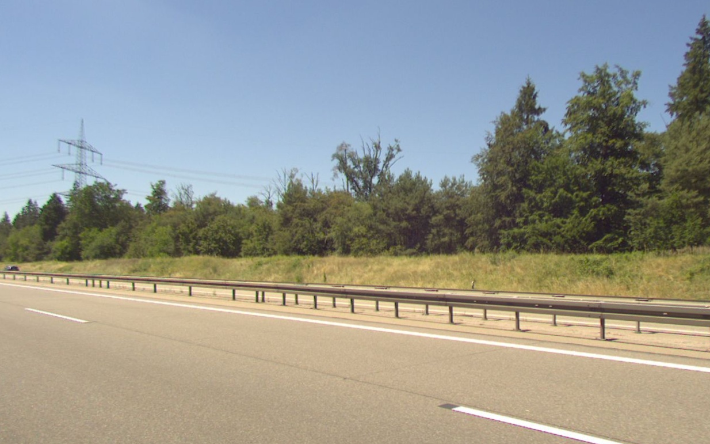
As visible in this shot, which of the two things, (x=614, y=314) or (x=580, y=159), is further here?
(x=580, y=159)

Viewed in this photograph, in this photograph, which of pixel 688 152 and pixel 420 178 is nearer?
pixel 688 152

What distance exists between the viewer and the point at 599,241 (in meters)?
50.0

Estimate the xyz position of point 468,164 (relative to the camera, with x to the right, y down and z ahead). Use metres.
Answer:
(11.35, -5.52, 56.45)

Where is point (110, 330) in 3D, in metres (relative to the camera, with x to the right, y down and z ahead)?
(-5.45, 2.38, 13.41)

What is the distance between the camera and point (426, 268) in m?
47.1

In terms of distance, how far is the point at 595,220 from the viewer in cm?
5022

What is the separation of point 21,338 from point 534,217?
147 feet

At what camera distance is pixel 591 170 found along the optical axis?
50075 millimetres

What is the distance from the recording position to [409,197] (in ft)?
246

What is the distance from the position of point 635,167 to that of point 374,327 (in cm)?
4472

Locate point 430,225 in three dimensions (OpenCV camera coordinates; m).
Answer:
(9.65, 0.42, 72.57)

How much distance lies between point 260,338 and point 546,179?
45.9 metres

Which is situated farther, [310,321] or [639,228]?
[639,228]

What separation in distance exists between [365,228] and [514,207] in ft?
91.9

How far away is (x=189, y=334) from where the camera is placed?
12.2 m

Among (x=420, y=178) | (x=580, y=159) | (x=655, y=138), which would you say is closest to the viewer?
(x=580, y=159)

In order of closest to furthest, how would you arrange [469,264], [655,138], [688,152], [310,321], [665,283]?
[310,321] < [665,283] < [469,264] < [688,152] < [655,138]

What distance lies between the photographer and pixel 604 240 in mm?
46574

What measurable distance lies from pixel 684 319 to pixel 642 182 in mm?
44894

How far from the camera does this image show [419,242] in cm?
7425

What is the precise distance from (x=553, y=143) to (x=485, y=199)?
11183 mm

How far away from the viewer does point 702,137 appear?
47216 mm
